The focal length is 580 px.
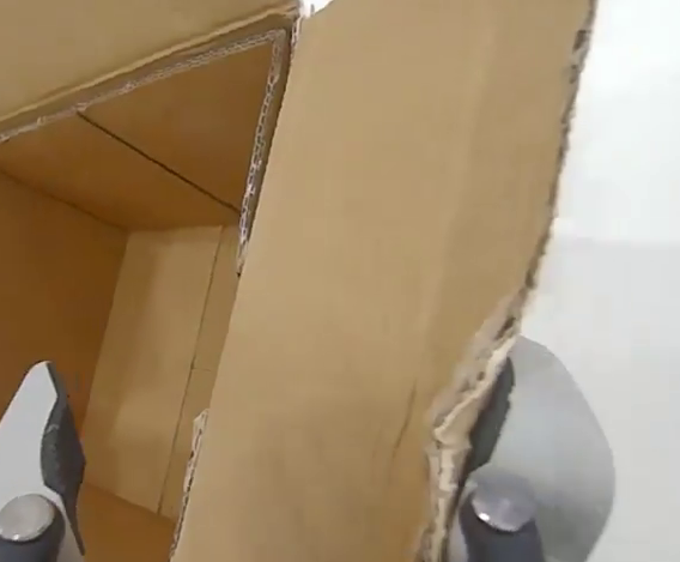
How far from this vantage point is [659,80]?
30.6 cm

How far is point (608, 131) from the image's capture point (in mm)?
311

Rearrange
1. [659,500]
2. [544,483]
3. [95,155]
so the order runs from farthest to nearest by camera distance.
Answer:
1. [95,155]
2. [659,500]
3. [544,483]

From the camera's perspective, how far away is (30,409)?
0.341 feet

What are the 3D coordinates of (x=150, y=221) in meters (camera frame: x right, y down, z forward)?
(-0.148, -0.046, 0.443)

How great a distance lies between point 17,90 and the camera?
309 mm

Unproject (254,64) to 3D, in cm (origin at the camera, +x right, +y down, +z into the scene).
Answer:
(-3.6, -8.9, 24.8)

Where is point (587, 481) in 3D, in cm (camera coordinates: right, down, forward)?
(3.8, 3.1, 8.9)

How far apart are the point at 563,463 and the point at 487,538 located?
0.02 m

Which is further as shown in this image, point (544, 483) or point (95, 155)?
point (95, 155)

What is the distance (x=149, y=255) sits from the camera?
1.496 ft

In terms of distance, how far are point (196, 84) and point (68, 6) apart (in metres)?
0.07

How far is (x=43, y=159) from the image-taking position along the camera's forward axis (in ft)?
1.19

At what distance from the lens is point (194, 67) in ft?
0.85

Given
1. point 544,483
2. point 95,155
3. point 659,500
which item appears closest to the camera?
point 544,483

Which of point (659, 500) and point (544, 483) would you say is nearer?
point (544, 483)

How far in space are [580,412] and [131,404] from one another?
1.254 feet

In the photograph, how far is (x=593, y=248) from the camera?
0.30 meters

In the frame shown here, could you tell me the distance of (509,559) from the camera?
7.7cm

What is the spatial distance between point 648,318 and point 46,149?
1.131ft

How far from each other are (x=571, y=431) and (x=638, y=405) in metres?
0.20
